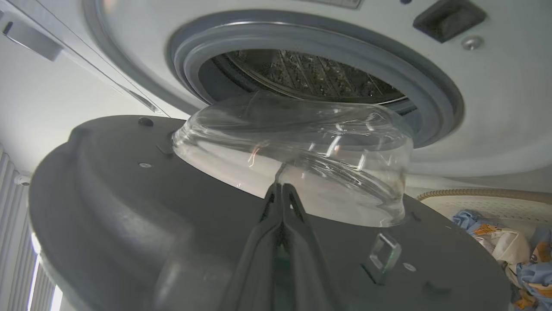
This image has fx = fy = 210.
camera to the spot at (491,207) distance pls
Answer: 33.1 centimetres
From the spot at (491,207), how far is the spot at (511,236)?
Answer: 5.1 centimetres
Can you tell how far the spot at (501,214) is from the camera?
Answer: 33.6 centimetres
